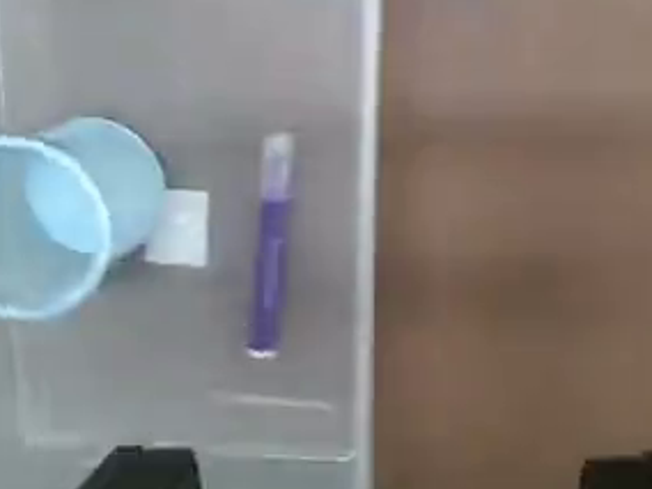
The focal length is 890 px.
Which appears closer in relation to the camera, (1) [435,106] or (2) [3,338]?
(1) [435,106]

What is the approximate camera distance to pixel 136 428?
1.901 feet

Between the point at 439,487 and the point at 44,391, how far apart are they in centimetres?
25.1

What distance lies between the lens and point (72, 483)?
1.836 ft

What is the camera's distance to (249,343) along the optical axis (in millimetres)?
554

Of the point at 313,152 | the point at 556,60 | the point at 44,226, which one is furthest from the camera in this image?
the point at 44,226

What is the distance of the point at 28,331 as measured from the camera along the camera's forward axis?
1.870 ft

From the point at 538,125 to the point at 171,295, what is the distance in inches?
9.45

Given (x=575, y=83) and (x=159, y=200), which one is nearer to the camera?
(x=575, y=83)

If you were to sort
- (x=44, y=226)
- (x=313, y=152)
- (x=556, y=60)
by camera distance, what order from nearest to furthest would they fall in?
(x=556, y=60) → (x=313, y=152) → (x=44, y=226)

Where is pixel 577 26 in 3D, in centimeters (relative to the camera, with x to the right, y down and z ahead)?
(14.0, -12.2, 47.7)

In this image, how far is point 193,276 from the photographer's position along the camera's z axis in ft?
1.794

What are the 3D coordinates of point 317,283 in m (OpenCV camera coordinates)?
(-0.003, 0.023, 0.538)

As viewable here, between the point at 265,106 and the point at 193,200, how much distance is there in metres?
0.070

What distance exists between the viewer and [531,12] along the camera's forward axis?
47.8cm

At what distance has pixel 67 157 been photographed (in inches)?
17.19

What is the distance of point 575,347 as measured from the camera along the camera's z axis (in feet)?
1.733

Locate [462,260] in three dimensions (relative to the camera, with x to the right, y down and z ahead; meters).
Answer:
(0.081, 0.009, 0.523)

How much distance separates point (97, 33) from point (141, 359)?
0.196 meters

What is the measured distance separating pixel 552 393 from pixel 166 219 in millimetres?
254

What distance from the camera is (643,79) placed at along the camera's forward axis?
0.480 meters

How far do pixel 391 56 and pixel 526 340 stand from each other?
18.8 centimetres
